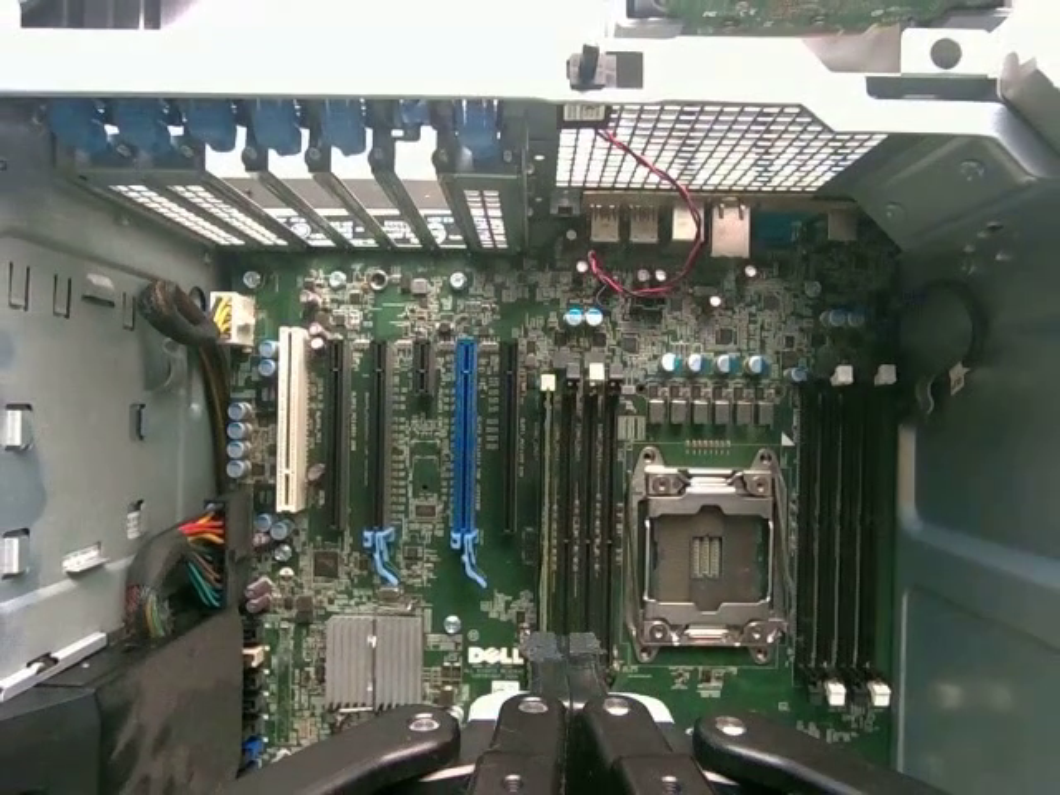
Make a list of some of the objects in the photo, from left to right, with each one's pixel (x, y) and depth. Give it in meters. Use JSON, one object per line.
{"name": "multicolored cable bundle", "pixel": [146, 611], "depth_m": 0.244}
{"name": "multicolored cable bundle", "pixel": [204, 535], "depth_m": 0.280}
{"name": "white expansion slot", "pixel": [292, 386], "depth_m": 0.302}
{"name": "black memory slot", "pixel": [338, 375], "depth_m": 0.307}
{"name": "black memory slot", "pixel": [378, 350], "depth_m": 0.306}
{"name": "black expansion slot", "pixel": [423, 353], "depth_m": 0.308}
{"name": "blue expansion slot", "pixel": [464, 535], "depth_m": 0.304}
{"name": "green computer motherboard", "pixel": [477, 429], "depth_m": 0.315}
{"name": "black memory slot", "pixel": [509, 350], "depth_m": 0.304}
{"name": "black memory slot", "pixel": [544, 449], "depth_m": 0.314}
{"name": "black memory slot", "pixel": [563, 464], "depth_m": 0.313}
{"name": "black memory slot", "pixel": [590, 414], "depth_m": 0.312}
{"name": "black memory slot", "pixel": [610, 398], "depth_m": 0.309}
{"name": "silver CPU socket", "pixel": [706, 550], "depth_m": 0.311}
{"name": "black memory slot", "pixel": [810, 398], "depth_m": 0.312}
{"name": "black memory slot", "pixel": [830, 438], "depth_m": 0.312}
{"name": "black memory slot", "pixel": [850, 554], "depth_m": 0.311}

